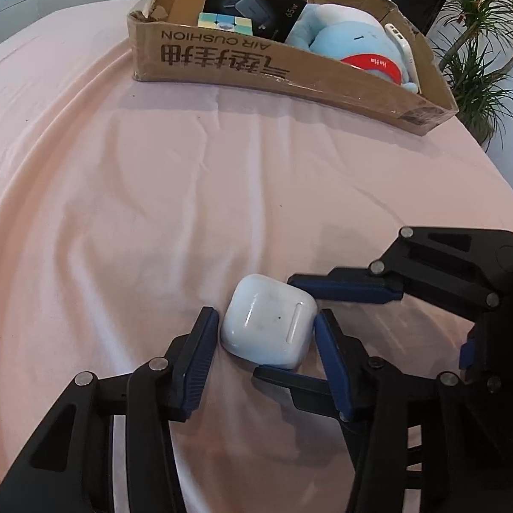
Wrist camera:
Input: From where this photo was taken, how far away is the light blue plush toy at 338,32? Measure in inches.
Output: 8.4in.
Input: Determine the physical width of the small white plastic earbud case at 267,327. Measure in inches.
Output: 1.7in.
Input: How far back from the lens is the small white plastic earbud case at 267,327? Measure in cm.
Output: 11.9cm.
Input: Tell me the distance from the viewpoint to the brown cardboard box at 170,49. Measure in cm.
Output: 17.1cm.
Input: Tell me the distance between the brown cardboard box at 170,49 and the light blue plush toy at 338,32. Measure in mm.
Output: 182mm.
